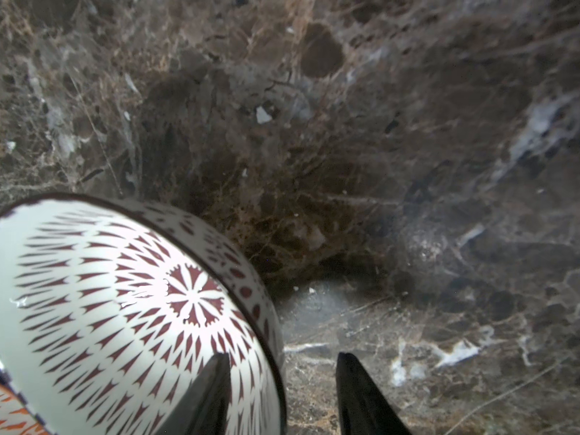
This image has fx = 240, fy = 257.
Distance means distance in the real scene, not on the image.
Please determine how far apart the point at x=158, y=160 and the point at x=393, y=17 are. Best guess: 4.3 inches.
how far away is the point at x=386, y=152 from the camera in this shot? The point at x=386, y=152 sits about 3.8 inches away.
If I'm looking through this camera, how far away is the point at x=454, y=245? Estimated at 4.0 inches.
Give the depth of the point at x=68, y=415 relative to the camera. About 3.9 inches.
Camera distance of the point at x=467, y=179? Maybe 3.8 inches.
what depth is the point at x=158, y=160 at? About 4.6 inches.
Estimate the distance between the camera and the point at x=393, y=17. Depth: 3.4 inches.
